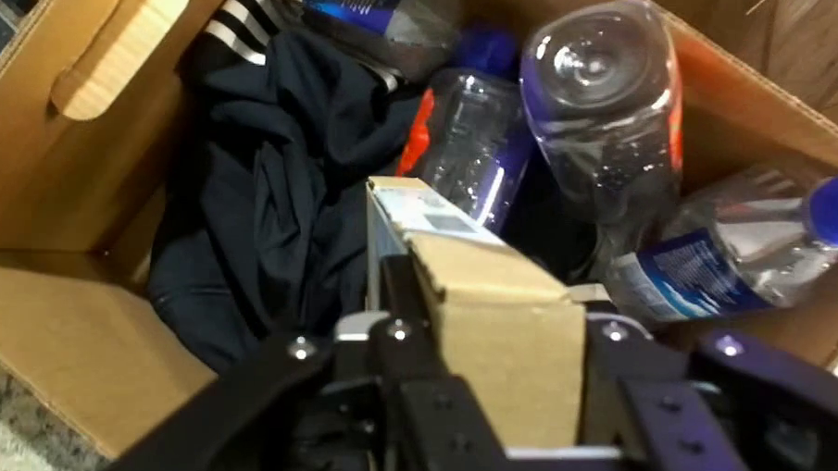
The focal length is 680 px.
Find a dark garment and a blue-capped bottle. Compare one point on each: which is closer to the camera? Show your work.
Dark garment: at (299, 128), depth ≈ 45.1 cm
Blue-capped bottle: at (764, 229), depth ≈ 30.4 cm
Depths: 30.4 < 45.1
Closer to the camera: blue-capped bottle
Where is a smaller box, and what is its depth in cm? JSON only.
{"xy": [505, 313], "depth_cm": 12.6}
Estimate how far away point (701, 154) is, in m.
0.392
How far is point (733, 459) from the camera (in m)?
0.087
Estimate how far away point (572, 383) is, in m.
0.128
